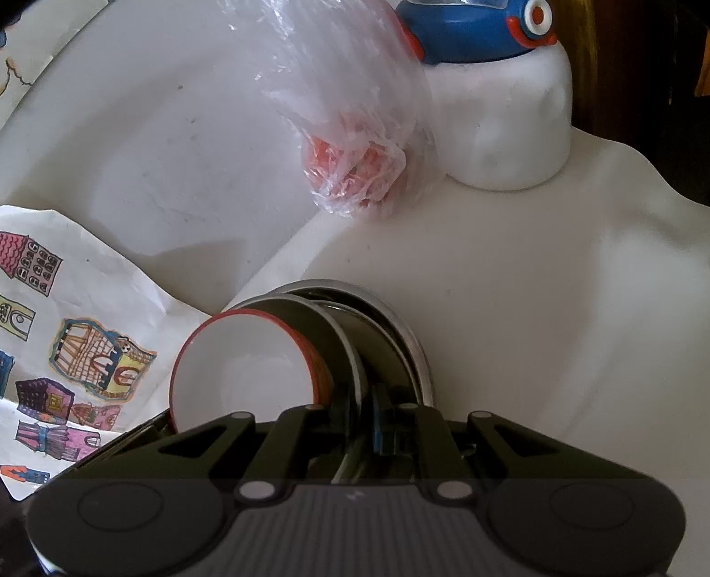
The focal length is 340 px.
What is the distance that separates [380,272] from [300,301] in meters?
0.09

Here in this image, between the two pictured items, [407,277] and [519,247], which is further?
[407,277]

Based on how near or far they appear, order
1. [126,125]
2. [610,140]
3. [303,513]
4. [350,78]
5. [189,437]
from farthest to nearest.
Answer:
[610,140] > [126,125] > [350,78] > [189,437] > [303,513]

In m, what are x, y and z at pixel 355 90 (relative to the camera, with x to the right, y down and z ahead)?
(0.000, -0.095, 0.140)

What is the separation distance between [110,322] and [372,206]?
22.9 centimetres

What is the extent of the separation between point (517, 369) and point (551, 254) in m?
0.07

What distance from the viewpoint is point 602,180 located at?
179mm

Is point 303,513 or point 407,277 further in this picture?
point 407,277

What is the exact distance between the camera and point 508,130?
16.3cm

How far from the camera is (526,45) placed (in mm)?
118

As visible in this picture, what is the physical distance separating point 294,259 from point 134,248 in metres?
0.13

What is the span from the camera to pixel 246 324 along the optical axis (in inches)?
5.93

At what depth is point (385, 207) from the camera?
23.6cm

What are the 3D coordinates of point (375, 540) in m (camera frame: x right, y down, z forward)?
(0.003, 0.038, 0.040)

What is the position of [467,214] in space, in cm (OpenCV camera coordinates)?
(7.6, -5.1, 21.7)

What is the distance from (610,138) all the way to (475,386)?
234 mm

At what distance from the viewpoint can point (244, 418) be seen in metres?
0.09

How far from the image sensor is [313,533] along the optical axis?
42 mm

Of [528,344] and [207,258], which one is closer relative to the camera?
[528,344]

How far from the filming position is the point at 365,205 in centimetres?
23.2

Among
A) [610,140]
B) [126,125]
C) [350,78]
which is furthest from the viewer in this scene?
[610,140]

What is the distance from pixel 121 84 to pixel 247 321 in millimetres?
171

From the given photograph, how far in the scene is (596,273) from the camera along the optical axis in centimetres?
16.1
